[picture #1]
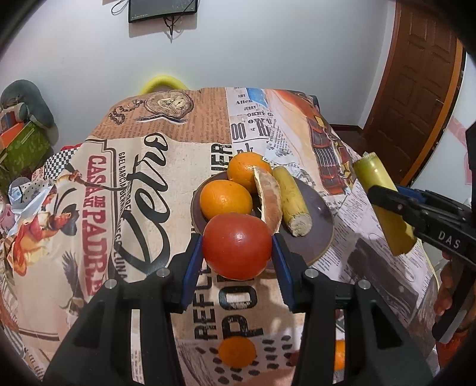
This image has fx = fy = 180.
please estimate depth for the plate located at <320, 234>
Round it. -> 0.21 m
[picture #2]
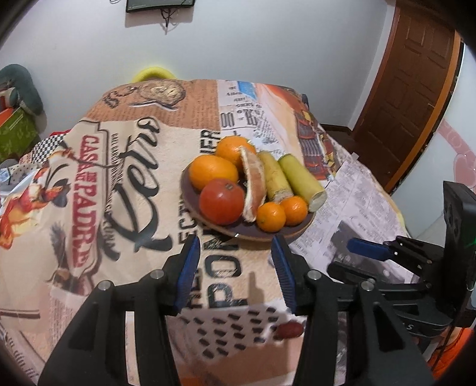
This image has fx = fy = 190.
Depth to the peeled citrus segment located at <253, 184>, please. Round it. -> 0.23 m
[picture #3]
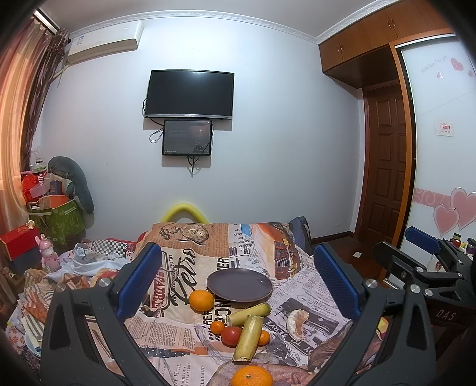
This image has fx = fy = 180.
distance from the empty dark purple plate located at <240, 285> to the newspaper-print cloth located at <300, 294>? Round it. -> 0.19 m
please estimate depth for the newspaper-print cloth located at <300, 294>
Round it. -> 0.45 m
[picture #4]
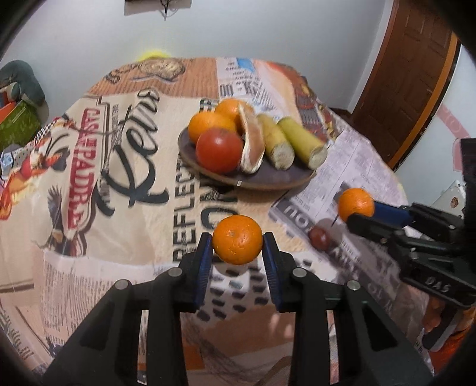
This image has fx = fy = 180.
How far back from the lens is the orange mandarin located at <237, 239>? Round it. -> 0.11 m
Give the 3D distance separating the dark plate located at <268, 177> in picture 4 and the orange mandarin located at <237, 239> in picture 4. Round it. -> 0.13 m
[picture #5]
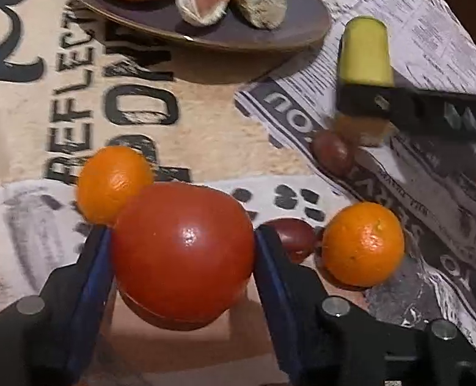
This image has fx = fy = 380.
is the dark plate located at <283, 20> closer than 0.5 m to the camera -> Yes
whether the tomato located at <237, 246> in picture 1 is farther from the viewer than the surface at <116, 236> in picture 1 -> No
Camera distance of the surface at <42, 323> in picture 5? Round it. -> 0.07 m
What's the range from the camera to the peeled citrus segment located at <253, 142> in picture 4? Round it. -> 0.21 m
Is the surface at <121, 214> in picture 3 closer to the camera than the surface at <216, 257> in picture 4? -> No
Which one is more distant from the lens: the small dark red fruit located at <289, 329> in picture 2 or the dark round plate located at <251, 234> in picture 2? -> The dark round plate
